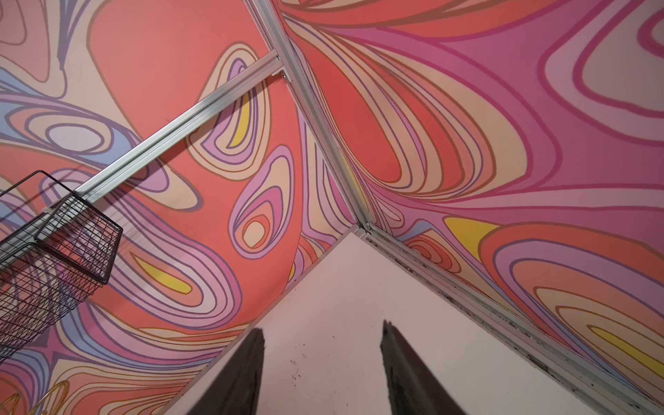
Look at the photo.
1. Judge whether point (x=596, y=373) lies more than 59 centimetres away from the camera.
No
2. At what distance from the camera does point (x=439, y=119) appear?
27.0 centimetres
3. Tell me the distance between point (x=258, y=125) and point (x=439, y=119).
37.0 centimetres
